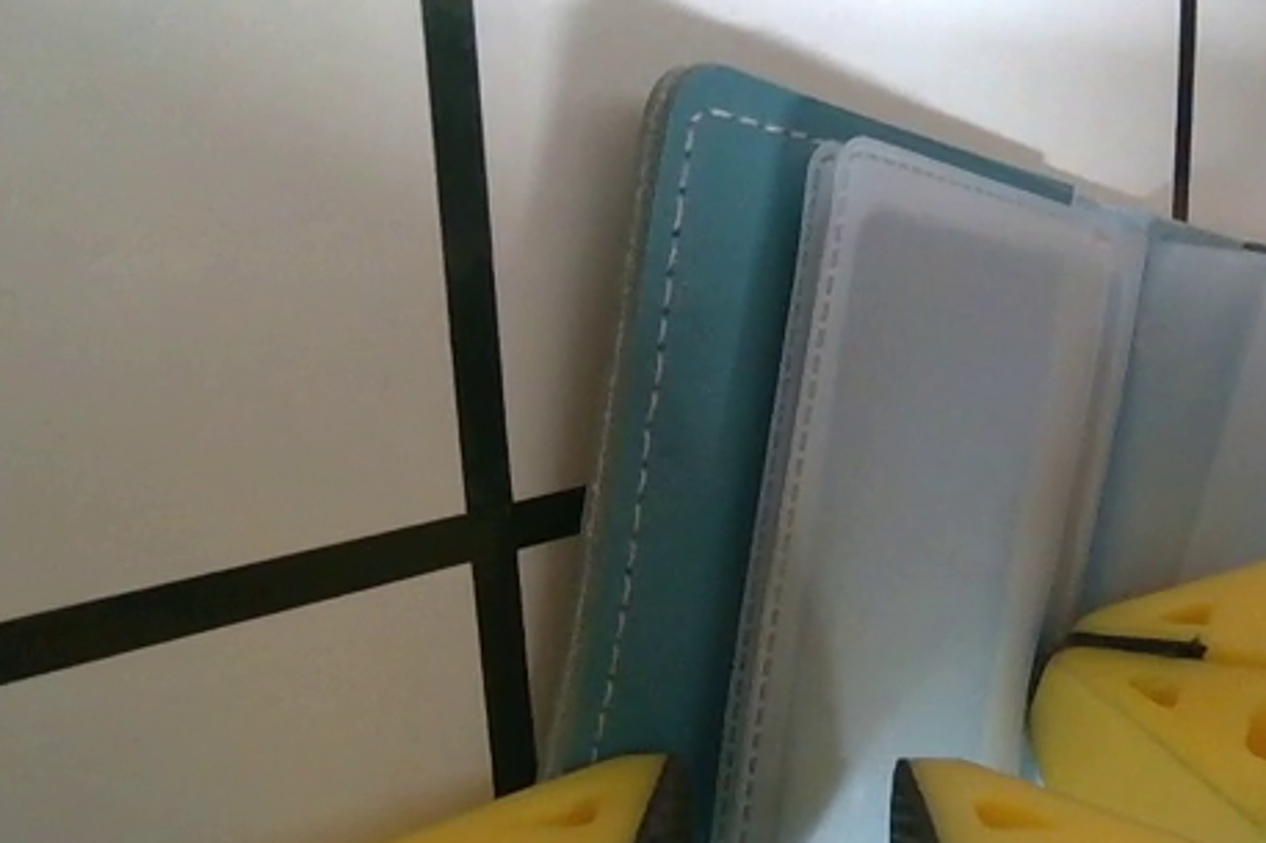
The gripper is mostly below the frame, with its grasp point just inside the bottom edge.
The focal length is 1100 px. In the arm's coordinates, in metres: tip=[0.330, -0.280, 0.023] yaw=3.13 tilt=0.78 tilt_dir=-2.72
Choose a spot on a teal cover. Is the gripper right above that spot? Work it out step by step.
Teal cover: pixel (700, 407)
Where the gripper would land: (774, 798)
Error right in the image ≈ -0.005 m
Error up in the image ≈ 0.035 m
Image right, in the arm's axes = (cos(yaw), sin(yaw)) = (cos(3.13), sin(3.13)) = (-1.000, 0.012)
Image up, in the arm's axes = (-sin(yaw), cos(yaw)) = (-0.012, -1.000)
Move = error right × image right + error up × image up = -0.005 × (-1.000, 0.012) + 0.035 × (-0.012, -1.000) = (0.005, -0.035) m
New position = tip + move = (0.330, -0.280) + (0.005, -0.035) = (0.335, -0.315) m
Distance to move = √(0.005² + (-0.035)²) = 0.035 m
Lined up (within 0.02 m)? 0.035 ≥ 0.02, so no
